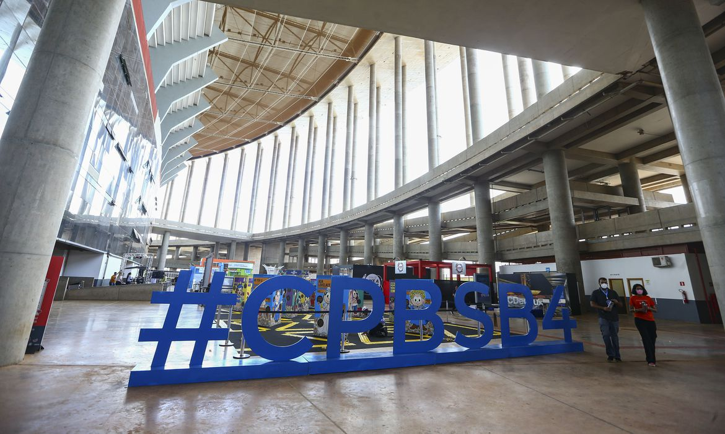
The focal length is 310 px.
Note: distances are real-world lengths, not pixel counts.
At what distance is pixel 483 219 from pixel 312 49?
30063 millimetres

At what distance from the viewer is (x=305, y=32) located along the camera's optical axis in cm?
3716

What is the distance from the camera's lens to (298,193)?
192ft

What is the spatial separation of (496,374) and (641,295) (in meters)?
3.56

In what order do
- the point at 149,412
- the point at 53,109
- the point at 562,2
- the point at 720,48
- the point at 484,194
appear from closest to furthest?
the point at 149,412, the point at 53,109, the point at 562,2, the point at 720,48, the point at 484,194

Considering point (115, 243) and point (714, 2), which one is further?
point (115, 243)

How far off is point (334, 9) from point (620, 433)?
910 centimetres

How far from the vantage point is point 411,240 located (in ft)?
171

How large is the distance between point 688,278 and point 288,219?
160 feet

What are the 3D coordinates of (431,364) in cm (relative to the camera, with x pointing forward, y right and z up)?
(575, 127, -270)

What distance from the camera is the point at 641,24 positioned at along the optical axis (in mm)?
7910

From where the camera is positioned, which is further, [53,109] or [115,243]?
[115,243]

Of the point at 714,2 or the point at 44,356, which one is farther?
the point at 714,2

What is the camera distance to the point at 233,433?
2.84 m

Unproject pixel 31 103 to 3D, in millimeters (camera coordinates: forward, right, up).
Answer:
(5020, -5300, 1809)

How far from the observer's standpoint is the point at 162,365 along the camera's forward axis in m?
4.29

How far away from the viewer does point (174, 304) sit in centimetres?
439

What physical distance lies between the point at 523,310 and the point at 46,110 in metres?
9.62

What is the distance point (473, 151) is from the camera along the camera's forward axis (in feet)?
67.0

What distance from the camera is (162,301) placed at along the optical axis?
4.40 m

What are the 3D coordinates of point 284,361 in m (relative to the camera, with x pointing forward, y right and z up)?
(4.79, -1.20, -2.21)

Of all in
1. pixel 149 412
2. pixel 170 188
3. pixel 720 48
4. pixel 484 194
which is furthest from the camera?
pixel 170 188

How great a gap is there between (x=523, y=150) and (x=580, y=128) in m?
2.96
